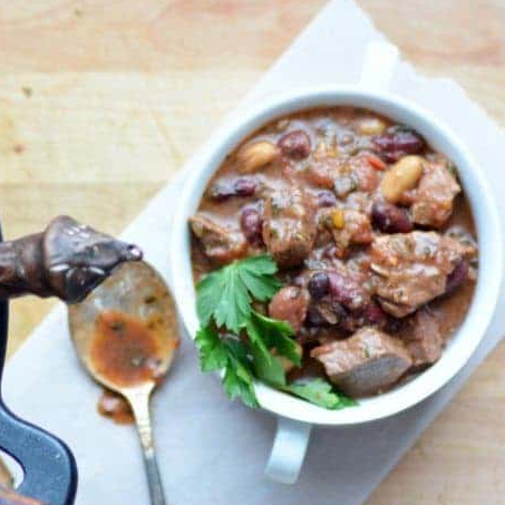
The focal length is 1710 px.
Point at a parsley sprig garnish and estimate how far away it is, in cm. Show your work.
Position in the image: (251, 334)
Edge pixels: (210, 273), (327, 408)
Apparent size = √((327 - 210)² + (408 - 273)²) = 179 px
True size ≈ 6.5 cm
Distance from the camera = focal length × true size / apparent size = 1710 × 6.5 / 179 = 62.1 cm
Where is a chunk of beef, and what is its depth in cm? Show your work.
Position in the image: (413, 269)
Edge pixels: (375, 290), (459, 242)
Apparent size = √((459 - 375)² + (290 - 242)²) = 97 px
True size ≈ 3.5 cm
Distance from the camera = focal length × true size / apparent size = 1710 × 3.5 / 97 = 61.7 cm
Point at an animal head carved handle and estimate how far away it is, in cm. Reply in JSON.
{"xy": [36, 265], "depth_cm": 50.4}
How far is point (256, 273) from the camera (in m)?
0.621
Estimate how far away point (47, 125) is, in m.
0.676
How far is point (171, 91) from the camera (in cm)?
67.6
